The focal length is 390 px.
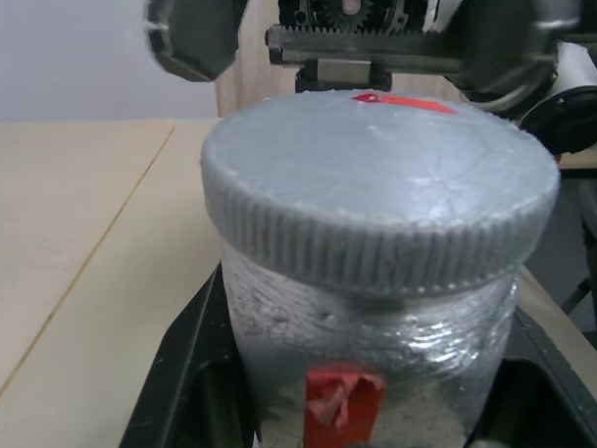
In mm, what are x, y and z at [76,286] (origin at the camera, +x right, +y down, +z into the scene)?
(-168, 48, 292)

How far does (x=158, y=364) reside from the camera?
60mm

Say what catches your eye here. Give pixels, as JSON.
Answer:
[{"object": "jar", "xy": [366, 369]}]

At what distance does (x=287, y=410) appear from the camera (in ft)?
0.197

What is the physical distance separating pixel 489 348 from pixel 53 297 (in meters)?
0.311

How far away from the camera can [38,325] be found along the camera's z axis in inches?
10.29

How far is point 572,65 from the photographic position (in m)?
0.258

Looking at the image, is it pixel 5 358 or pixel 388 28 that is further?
pixel 5 358

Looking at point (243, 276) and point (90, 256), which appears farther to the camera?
point (90, 256)

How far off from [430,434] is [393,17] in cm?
11.0

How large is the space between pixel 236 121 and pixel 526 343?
2.37 inches

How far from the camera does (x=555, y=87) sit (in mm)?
257

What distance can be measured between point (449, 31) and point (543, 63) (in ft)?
0.159

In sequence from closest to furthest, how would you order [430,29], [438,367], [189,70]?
[438,367], [189,70], [430,29]

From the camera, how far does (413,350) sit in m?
0.053

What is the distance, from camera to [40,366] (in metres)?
0.235

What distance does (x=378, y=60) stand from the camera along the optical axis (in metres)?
0.115

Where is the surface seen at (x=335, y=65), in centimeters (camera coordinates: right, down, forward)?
(1.1, -4.9, 11.9)
